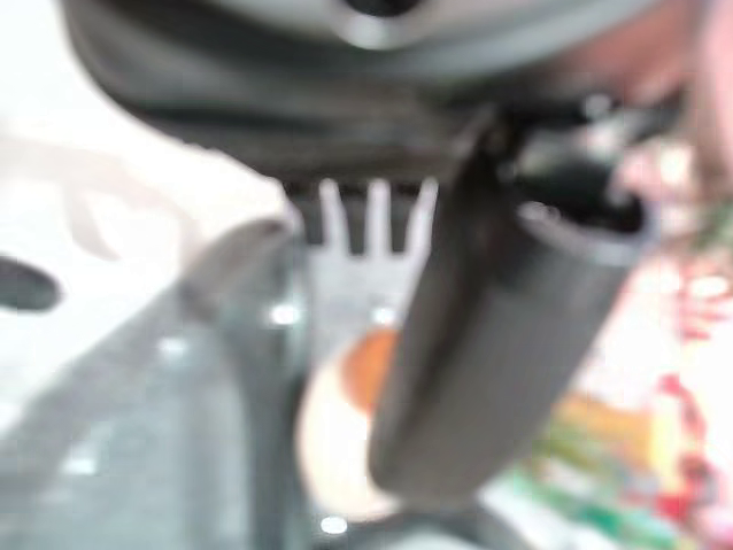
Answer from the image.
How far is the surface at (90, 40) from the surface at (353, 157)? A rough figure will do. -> roughly 4 centimetres
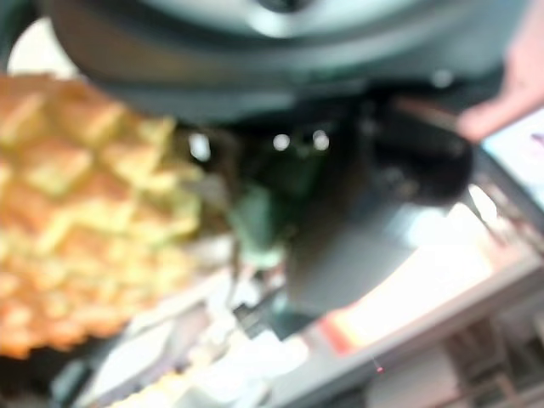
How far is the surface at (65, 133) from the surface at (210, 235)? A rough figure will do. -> roughly 6 centimetres
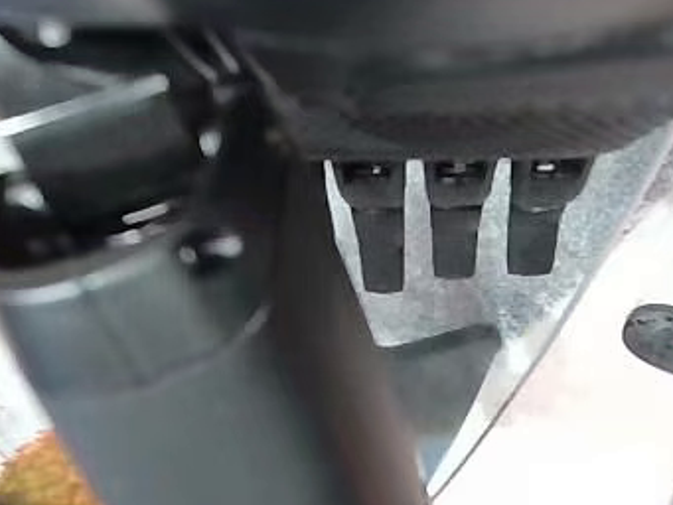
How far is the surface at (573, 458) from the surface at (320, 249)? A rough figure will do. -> roughly 71 centimetres
